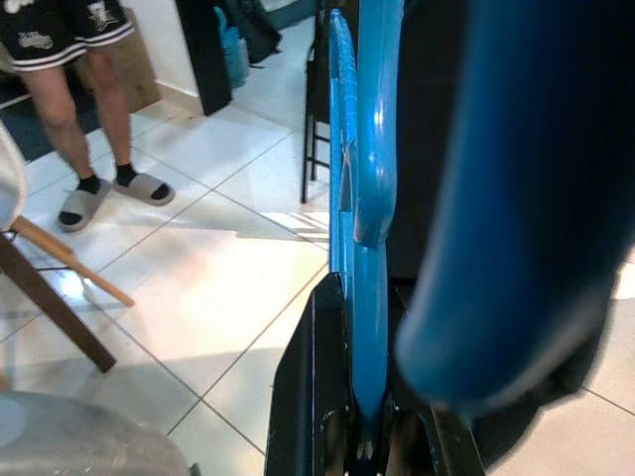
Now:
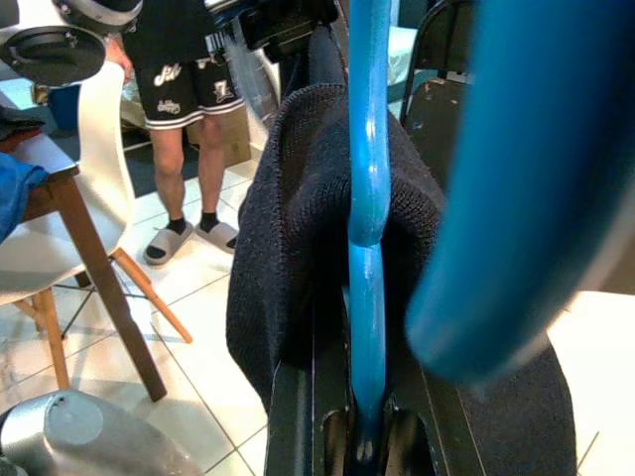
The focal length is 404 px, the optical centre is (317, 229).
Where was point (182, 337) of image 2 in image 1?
[121, 302]
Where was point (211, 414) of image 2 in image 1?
[168, 371]
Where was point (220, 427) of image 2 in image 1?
[181, 382]
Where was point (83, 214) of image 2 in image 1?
out of view
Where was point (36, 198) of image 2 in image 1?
out of view
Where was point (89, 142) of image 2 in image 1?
out of view
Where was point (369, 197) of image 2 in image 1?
moved
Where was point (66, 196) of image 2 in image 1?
out of view
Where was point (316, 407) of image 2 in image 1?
on the gripper
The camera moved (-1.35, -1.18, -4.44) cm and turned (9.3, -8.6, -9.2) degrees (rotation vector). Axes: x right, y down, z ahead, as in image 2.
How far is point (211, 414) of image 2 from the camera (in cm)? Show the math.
Match in image 1: (168, 371)
Lens distortion: small
With the camera's turn undone = (168, 371) rotated by (-9.3, 8.6, 9.2) degrees = (200, 418)
Shift in x = 200 - 211 = -11 px
Pixels from centre = 200 - 317 = -117 px
Depth = (focal length * move right - pixels from centre * move ahead) / shift = (404 * (-1.35) - (-117) * (-4.44)) / (-11) = (-545.4 - 519.48) / (-11) = -1064.88 / (-11) = 96.8 cm
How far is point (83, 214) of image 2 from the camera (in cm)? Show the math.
Match in image 1: out of view, so can't triangulate
Depth by eye: about 77.0 cm
